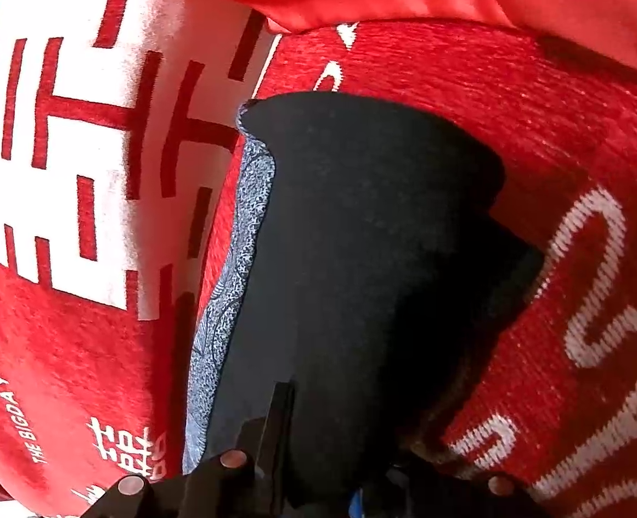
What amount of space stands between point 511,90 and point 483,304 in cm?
5.9

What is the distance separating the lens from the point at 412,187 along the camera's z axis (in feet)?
0.241

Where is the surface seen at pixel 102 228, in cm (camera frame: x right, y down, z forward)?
(-17.7, -3.1, 23.8)

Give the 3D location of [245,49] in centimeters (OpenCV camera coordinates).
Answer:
(-5.8, -17.6, 23.6)

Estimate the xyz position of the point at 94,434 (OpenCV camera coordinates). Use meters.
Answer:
(-0.334, 0.245, 0.367)

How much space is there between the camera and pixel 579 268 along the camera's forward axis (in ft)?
0.187

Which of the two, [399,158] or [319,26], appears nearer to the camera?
[399,158]

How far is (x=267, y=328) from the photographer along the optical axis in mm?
135

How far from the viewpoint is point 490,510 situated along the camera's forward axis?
0.170 feet

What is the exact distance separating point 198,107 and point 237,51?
57 millimetres

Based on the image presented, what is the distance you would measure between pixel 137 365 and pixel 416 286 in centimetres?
33.5

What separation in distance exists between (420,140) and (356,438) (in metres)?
0.074

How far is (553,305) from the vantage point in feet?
0.201

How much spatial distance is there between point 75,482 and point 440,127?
84.0cm

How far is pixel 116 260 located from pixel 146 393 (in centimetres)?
17.2

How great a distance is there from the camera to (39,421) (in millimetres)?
361

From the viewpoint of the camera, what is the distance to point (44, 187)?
21.4cm

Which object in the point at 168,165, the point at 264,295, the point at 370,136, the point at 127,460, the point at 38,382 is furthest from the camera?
the point at 127,460

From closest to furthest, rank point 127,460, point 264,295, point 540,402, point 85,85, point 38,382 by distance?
point 540,402
point 264,295
point 85,85
point 38,382
point 127,460

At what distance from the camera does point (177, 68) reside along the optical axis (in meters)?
0.207

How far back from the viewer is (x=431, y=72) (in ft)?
0.319

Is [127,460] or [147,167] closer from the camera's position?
[147,167]

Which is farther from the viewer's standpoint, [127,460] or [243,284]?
[127,460]
